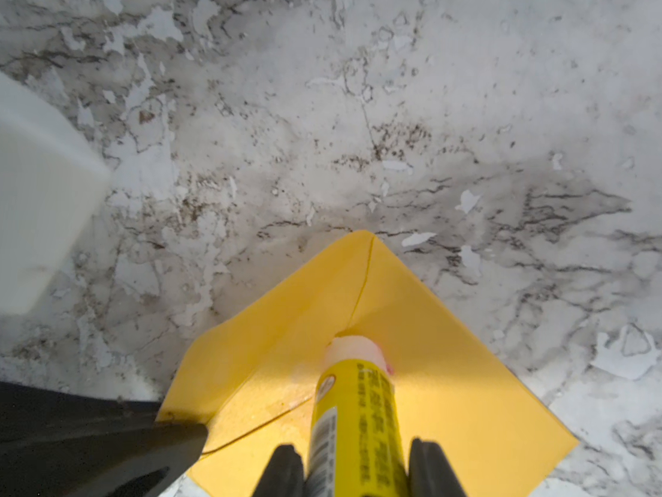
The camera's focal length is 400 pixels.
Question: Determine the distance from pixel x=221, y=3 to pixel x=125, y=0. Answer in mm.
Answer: About 33 millimetres.

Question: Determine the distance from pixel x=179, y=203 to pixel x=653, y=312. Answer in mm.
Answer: About 179 millimetres.

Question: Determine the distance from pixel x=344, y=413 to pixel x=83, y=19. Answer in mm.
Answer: About 148 millimetres.

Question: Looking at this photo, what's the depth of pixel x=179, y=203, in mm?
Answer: About 146 millimetres.

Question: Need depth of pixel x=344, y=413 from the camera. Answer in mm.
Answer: About 89 millimetres.

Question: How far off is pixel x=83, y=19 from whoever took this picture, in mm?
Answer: About 140 millimetres.

